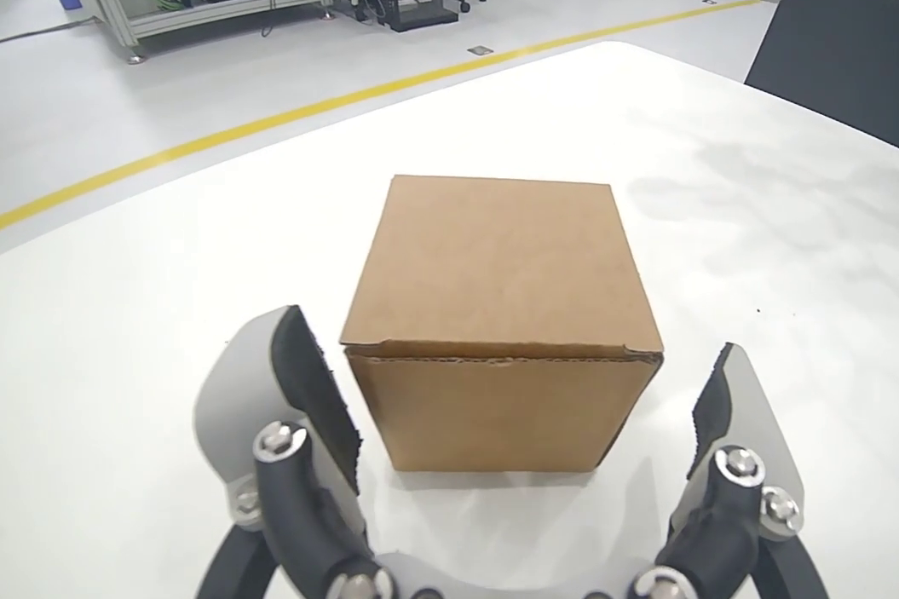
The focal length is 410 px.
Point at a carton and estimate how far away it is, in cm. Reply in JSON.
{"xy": [499, 332], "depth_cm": 10.0}
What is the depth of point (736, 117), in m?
0.395
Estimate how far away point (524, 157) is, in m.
0.320
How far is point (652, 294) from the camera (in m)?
0.231
